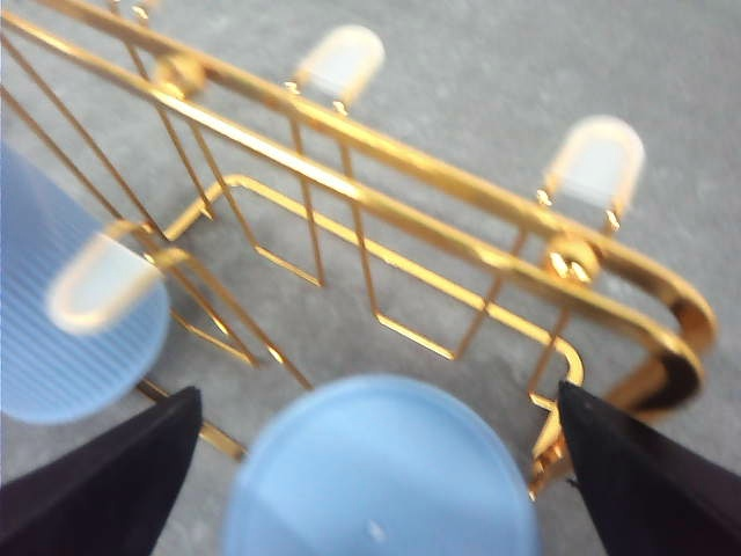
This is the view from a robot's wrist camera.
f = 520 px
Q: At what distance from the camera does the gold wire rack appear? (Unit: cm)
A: 8.7
